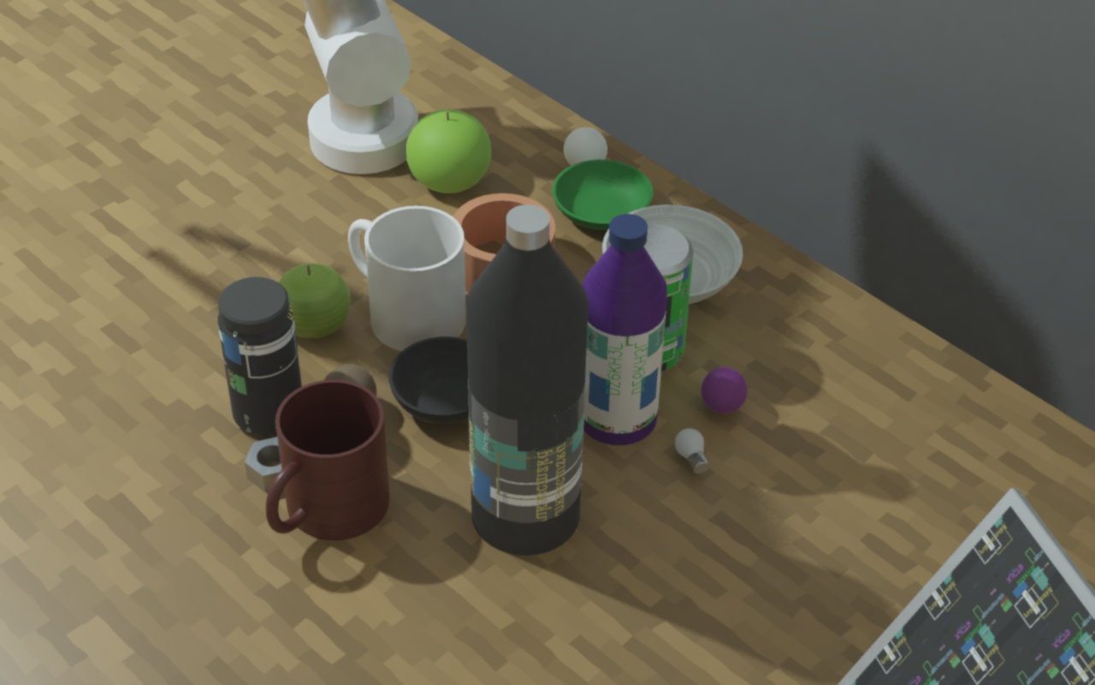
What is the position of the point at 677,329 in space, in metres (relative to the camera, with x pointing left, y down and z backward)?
(-0.111, -0.011, -1.538)

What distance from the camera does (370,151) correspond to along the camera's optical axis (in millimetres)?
1738

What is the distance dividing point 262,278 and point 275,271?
0.682 ft

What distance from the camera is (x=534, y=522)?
4.570 feet

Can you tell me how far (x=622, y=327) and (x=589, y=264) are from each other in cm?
26.7

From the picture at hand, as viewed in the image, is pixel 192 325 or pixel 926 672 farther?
pixel 192 325

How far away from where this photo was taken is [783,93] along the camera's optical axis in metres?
1.91

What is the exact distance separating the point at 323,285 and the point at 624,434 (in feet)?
0.96

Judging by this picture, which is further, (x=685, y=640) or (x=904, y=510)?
(x=904, y=510)

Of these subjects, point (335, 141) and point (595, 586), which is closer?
point (595, 586)

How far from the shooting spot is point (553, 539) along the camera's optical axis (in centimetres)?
141.5

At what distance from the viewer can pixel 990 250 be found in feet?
5.91

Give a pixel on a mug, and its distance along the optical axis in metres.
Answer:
(330,481), 1.379 metres

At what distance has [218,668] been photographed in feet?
4.39

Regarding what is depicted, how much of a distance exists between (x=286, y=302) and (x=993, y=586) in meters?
0.59

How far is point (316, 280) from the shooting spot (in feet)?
5.11

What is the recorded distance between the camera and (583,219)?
167.8 cm

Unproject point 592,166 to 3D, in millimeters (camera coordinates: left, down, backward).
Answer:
(-44, -171, -1743)
